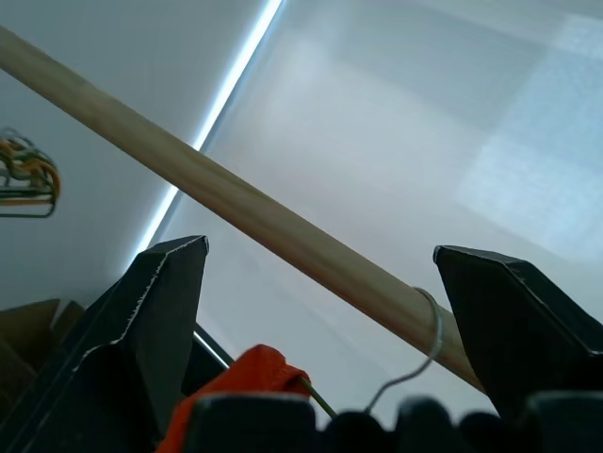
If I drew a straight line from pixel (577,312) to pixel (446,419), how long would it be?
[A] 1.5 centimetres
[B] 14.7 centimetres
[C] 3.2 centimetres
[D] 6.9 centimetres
C
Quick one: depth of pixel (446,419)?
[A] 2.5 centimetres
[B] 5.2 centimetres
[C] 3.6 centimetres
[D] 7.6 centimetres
B
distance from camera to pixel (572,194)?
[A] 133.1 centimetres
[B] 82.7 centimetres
B
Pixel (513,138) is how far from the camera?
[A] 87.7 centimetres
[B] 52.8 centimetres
A
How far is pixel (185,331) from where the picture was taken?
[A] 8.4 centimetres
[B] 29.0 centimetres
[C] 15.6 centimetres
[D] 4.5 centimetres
A
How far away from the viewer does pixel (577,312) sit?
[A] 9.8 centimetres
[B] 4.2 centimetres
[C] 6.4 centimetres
C
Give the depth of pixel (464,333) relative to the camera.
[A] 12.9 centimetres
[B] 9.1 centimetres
B
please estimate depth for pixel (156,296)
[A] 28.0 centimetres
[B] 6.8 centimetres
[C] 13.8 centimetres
B
